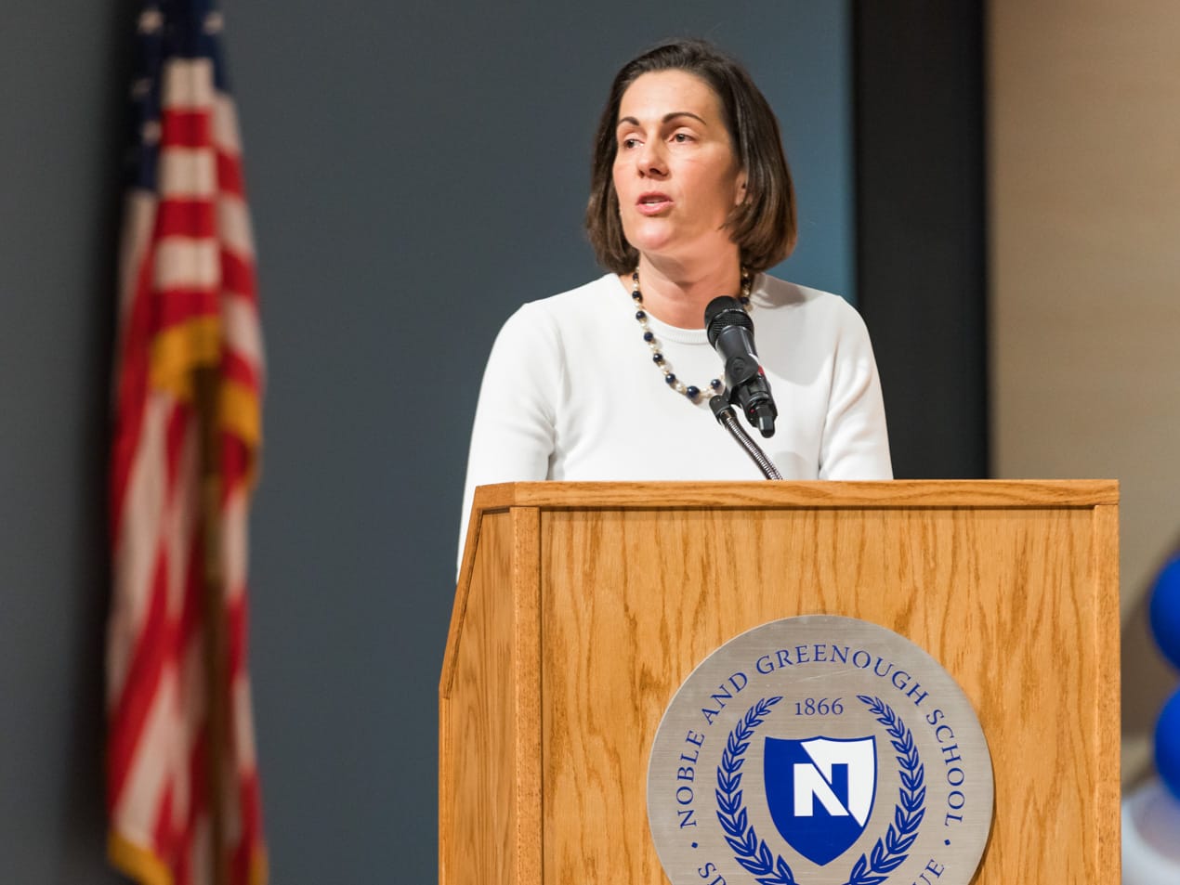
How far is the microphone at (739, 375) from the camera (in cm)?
677.2
